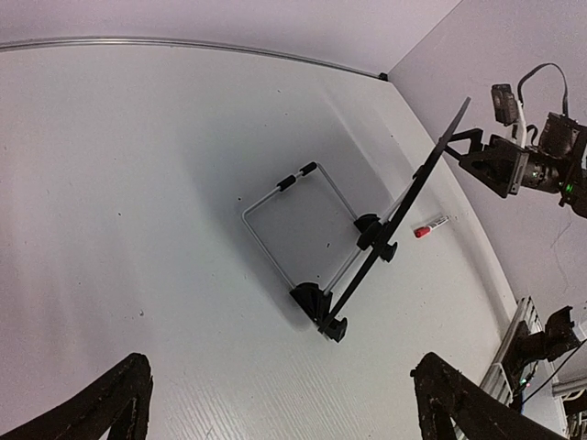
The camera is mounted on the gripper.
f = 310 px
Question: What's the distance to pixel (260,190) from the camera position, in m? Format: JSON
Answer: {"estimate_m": 0.371}

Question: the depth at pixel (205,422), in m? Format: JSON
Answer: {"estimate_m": 0.219}

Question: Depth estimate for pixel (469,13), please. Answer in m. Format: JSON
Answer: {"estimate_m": 0.605}

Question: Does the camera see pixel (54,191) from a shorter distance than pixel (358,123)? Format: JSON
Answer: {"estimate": true}

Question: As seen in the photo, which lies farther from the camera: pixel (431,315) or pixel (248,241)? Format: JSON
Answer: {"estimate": "pixel (431,315)"}

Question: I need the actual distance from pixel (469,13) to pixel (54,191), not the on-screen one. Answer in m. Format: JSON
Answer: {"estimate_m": 0.939}

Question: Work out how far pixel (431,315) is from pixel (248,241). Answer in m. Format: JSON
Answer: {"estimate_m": 0.307}

